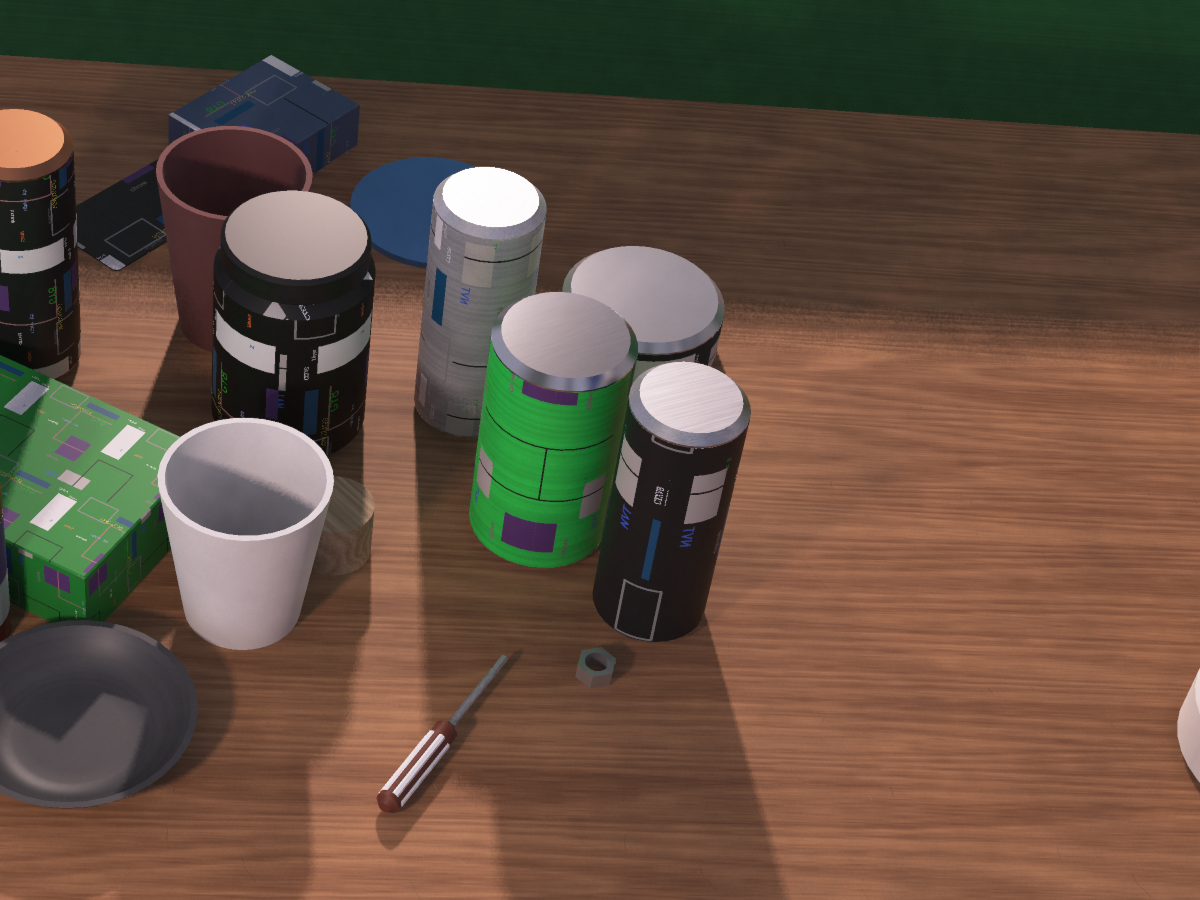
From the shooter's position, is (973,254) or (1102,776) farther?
(973,254)

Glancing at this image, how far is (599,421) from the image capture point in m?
1.02

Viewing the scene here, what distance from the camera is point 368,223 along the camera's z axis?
4.080ft

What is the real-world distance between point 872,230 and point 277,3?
48.5 centimetres

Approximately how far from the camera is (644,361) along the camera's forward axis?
45.59 inches

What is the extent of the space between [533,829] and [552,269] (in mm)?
375

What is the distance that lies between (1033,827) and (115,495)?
0.43 m

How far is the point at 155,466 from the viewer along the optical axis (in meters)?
1.04

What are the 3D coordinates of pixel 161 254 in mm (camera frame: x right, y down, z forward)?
(-232, -103, 1209)

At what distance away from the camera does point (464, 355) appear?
1096 millimetres

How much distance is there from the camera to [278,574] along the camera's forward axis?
0.98m

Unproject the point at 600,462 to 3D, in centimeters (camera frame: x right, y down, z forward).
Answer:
(0.0, 0.6, 103.8)

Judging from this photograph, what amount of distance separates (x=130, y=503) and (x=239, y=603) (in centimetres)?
7.4

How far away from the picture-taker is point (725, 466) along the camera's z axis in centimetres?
98.1

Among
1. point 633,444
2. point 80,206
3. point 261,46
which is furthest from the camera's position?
point 261,46

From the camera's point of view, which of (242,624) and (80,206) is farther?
(80,206)

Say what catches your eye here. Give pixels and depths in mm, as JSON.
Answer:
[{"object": "cup", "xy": [244, 500], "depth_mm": 1033}, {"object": "bowl", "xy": [89, 713], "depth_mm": 980}]

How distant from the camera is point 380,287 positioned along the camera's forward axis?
121.3cm
